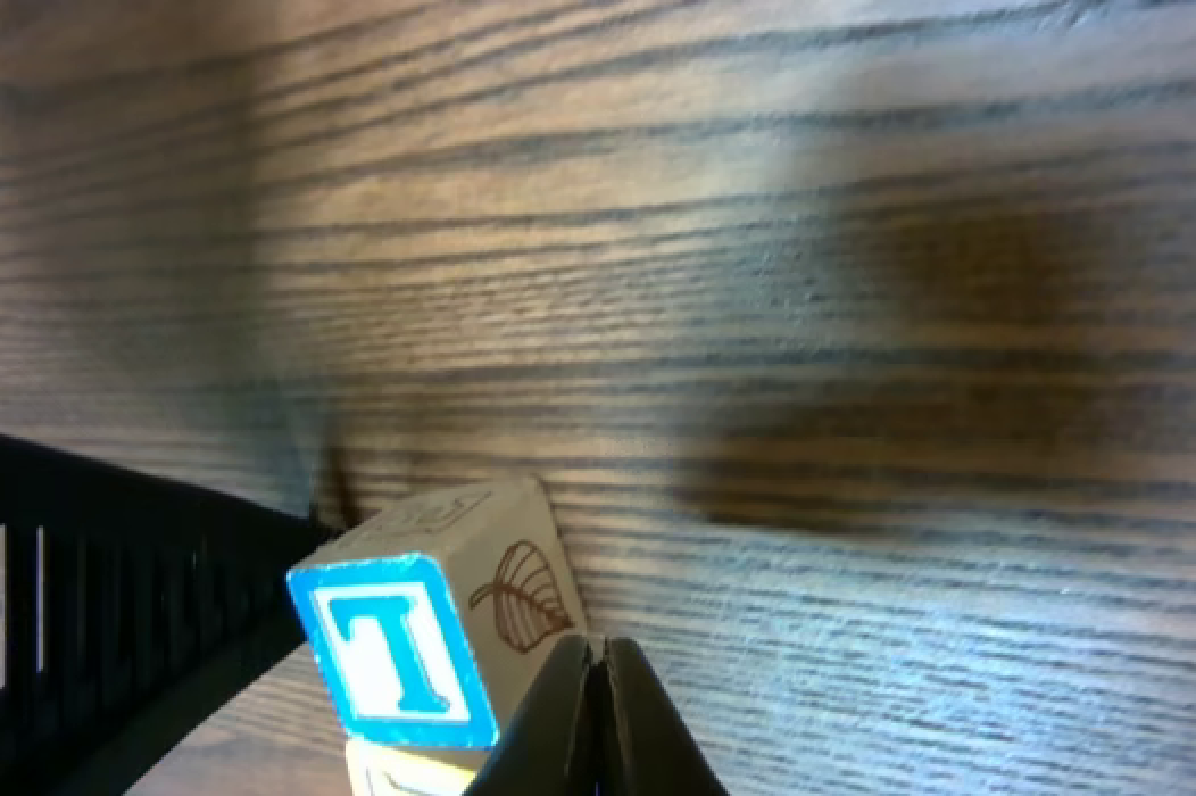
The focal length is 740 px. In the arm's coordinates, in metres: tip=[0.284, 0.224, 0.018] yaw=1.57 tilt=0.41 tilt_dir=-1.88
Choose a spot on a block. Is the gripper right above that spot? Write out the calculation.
Block: at (435, 599)
Spot straight below the gripper: (661, 570)
Error right in the picture ≈ -0.023 m
Error up in the picture ≈ 0.007 m, ignoring height (the point only appears below the landing spot because of the viewpoint)
Picture right, in the arm's axes = (cos(yaw), sin(yaw)) = (cos(1.57), sin(1.57)) = (0.001, 1.000)
Picture up, in the arm's axes = (-sin(yaw), cos(yaw)) = (-1.000, 0.001)
Move = error right * picture right + error up * picture up = -0.023 * (0.001, 1.000) + 0.007 * (-1.000, 0.001) = (-0.007, -0.023) m
Goal = tip + move = (0.284, 0.224) + (-0.007, -0.023) = (0.277, 0.201) m
Length of the move = sqrt((-0.007)^2 + (-0.023)^2) = 0.024 m
Lined up (within 0.02 m)? 0.024 >= 0.02, so no
